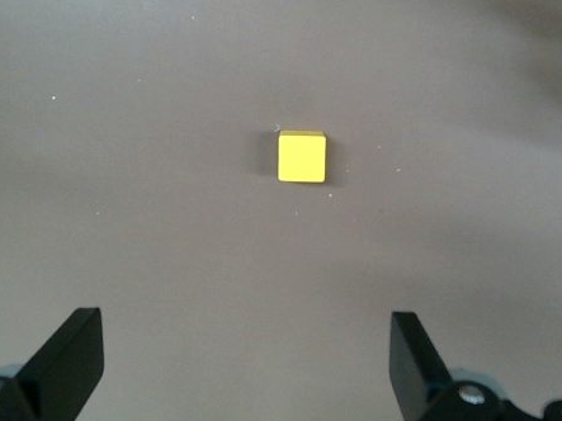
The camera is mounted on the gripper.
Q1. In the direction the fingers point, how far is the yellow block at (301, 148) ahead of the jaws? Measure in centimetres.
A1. about 36.1 centimetres

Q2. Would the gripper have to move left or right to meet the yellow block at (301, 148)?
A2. right

